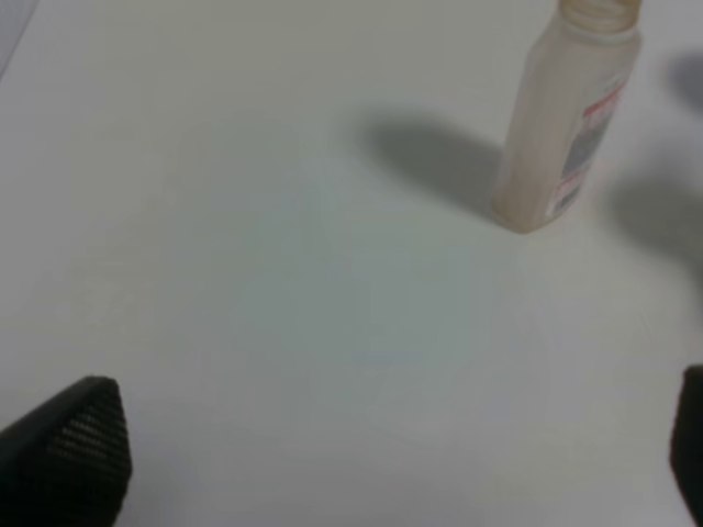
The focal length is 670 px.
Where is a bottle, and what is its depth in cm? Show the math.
Position in the image: (566, 122)
Endpoints: (519, 90), (606, 128)
Size in the image = √((606 - 519)² + (128 - 90)²) = 95 px
Real size ≈ 5.3 cm
Depth = focal length × real size / size in the image = 670 × 5.3 / 95 = 37.4 cm
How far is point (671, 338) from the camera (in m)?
0.366
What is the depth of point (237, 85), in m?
0.504
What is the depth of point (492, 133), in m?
0.474
